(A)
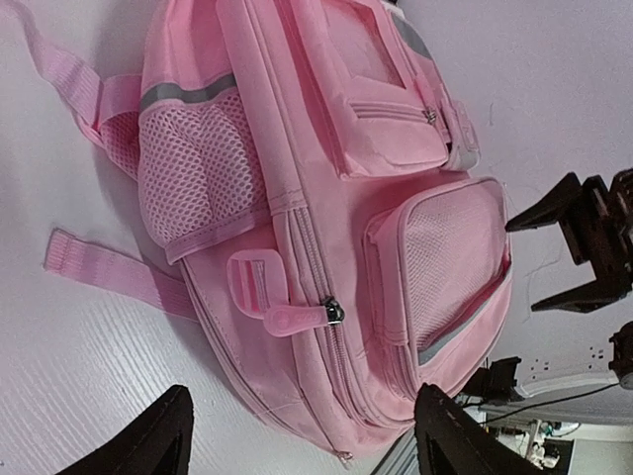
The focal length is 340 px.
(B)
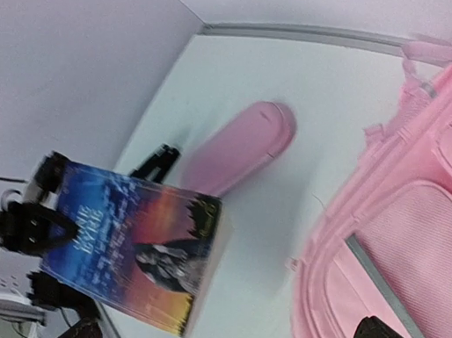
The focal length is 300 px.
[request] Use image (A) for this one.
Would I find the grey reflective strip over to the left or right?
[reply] Left.
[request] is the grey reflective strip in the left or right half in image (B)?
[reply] Right.
